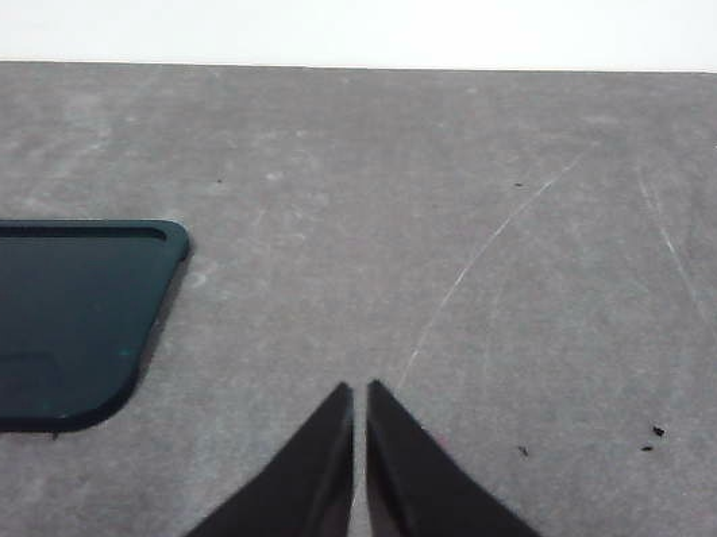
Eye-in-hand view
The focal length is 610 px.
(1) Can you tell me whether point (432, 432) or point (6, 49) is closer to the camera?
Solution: point (432, 432)
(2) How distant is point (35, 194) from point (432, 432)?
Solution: ~32.5 cm
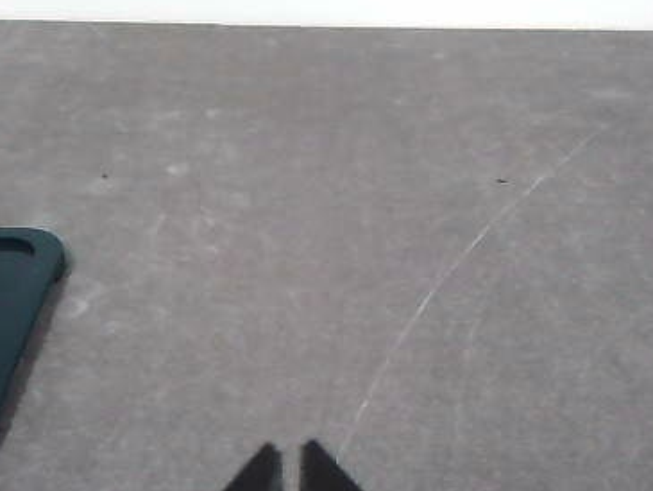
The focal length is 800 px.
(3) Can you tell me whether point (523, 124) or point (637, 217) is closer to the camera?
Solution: point (637, 217)
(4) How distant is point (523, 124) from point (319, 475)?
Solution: ~46.0 cm
